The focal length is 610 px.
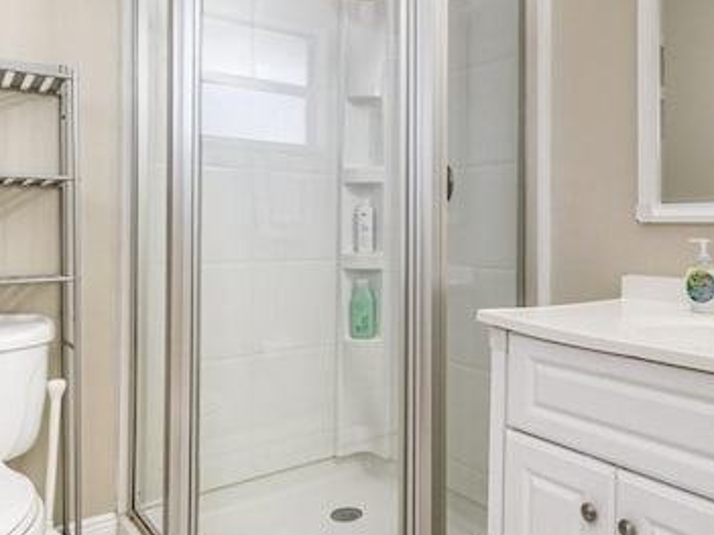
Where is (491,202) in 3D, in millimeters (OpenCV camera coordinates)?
(404, -193, 1782)

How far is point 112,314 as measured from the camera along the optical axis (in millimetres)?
2117

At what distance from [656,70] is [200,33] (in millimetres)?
1227

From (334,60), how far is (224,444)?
3.98 ft

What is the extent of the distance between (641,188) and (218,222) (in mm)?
1177

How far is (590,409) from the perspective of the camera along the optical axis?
1.05 m

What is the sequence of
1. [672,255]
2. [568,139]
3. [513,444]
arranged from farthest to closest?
[568,139] → [672,255] → [513,444]

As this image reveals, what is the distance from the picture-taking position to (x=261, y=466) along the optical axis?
6.48 ft

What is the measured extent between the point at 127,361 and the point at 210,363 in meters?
0.44

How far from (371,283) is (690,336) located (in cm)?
100

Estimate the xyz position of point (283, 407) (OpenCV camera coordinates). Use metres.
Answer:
(-0.22, 0.46, 2.06)

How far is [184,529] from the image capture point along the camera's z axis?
5.66ft

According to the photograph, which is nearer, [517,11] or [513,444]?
[513,444]

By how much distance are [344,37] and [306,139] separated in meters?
0.33

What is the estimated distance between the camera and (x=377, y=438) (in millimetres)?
1839

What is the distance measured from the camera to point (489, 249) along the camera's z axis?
5.82 feet

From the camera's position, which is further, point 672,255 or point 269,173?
point 269,173

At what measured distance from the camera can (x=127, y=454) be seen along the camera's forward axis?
2.14m

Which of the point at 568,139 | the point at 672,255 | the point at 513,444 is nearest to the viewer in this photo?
the point at 513,444

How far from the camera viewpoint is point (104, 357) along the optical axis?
6.93 ft

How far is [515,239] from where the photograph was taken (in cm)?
183

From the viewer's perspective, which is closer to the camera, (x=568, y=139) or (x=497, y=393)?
(x=497, y=393)

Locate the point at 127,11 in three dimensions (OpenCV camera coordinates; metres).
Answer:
(-0.71, -0.81, 2.08)
